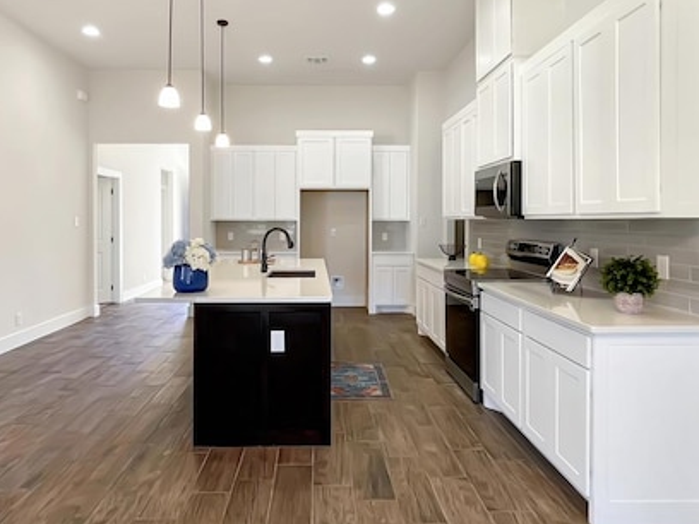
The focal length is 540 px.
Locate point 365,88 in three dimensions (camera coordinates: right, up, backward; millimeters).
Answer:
(228, 2622, -8189)

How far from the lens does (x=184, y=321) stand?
735 cm

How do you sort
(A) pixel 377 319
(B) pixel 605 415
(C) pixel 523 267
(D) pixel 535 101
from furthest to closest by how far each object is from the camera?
(A) pixel 377 319, (C) pixel 523 267, (D) pixel 535 101, (B) pixel 605 415

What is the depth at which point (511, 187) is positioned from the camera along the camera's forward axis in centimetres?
397

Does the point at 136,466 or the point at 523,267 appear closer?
the point at 136,466

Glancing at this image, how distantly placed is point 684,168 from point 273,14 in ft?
14.1

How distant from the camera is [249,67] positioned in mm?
7213

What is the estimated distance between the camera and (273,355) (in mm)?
3194

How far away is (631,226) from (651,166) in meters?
0.76

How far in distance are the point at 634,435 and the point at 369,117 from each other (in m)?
6.60

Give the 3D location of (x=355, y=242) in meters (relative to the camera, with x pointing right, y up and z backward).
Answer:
(0.08, 0.31, -8.54)

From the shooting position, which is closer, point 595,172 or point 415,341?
point 595,172

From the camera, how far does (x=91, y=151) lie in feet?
24.4

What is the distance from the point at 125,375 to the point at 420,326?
344 cm

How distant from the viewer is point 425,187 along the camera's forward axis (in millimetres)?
7734

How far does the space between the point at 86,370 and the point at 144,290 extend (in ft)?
18.3

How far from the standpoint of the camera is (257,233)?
321 inches

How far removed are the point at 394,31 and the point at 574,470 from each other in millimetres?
4941

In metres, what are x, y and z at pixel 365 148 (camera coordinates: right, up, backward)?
(0.22, 1.63, -7.76)

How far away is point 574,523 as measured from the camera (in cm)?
241

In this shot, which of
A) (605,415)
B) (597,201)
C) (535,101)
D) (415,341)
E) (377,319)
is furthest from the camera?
(377,319)

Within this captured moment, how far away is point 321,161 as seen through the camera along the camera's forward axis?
775 centimetres

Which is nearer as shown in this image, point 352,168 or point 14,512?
point 14,512
